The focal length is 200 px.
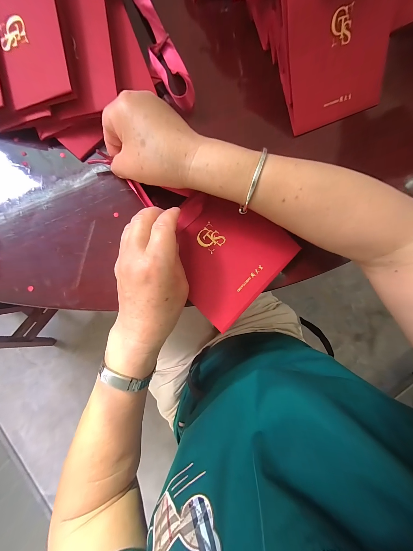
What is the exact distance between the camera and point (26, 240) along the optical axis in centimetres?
21.9

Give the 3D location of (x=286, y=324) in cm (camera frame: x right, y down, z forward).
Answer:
(18.6, 11.4, 46.3)

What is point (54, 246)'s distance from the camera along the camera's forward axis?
0.22m

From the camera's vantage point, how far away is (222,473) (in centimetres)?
18.3

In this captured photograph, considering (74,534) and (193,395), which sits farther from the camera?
(193,395)

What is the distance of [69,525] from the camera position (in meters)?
0.18

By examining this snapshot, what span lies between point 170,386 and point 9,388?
1.24 m

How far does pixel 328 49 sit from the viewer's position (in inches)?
9.28

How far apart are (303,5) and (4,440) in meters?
1.68

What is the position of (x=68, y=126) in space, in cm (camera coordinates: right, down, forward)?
(-15.3, -16.4, 21.9)

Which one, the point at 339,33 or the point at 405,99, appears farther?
the point at 405,99

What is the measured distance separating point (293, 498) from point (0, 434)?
146.5 centimetres

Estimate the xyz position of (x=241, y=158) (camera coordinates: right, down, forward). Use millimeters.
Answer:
(29, -97, 165)

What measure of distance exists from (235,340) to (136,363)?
0.29 m

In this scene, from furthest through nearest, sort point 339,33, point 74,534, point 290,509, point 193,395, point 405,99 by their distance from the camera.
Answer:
point 405,99, point 193,395, point 339,33, point 74,534, point 290,509

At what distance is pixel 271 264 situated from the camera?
0.771ft

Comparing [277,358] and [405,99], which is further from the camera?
[405,99]

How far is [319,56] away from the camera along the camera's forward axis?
23.5 centimetres

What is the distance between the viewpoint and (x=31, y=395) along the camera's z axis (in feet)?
3.37

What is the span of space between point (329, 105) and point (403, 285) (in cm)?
25.5

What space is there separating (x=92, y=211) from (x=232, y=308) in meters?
0.20

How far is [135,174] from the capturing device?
187mm

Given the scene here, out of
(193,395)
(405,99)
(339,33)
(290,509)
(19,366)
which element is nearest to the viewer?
(290,509)
